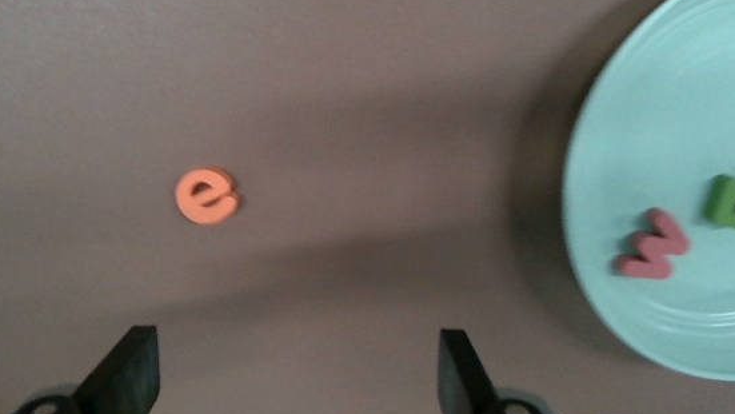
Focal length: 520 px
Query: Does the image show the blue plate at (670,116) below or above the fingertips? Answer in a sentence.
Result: In the image, the blue plate at (670,116) is above the fingertips.
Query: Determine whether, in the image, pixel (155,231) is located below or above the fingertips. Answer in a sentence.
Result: In the image, pixel (155,231) is above the fingertips.
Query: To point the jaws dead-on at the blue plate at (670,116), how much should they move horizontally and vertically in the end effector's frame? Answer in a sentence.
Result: It's 16.6 centimetres to the right and 6.9 centimetres up in the gripper's frame.
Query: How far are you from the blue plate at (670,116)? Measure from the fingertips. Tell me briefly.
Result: Distance from the fingertips to the blue plate: 19.7 centimetres.
